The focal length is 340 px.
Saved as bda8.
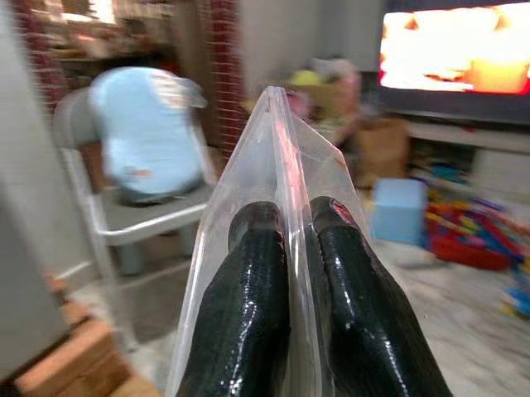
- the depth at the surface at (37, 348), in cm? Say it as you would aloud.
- Eighty-three centimetres
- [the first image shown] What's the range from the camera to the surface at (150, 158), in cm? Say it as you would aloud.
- One hundred two centimetres
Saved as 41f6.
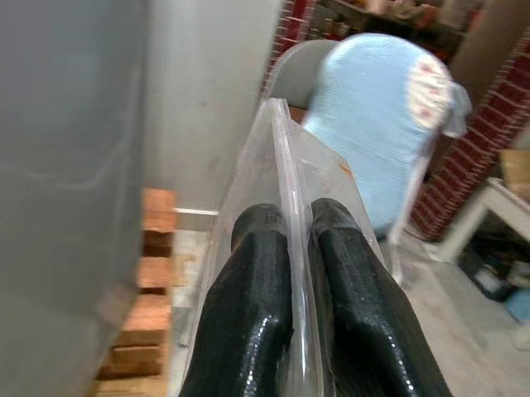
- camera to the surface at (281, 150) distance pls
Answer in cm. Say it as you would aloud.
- Eleven centimetres
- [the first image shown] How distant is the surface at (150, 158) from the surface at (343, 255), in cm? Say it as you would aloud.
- One hundred three centimetres
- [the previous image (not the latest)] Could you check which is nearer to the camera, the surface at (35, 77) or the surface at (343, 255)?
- The surface at (343, 255)
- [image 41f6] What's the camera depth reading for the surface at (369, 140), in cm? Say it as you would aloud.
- Seventy-four centimetres
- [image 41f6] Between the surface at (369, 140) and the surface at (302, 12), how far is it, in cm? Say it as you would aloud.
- Thirty-seven centimetres
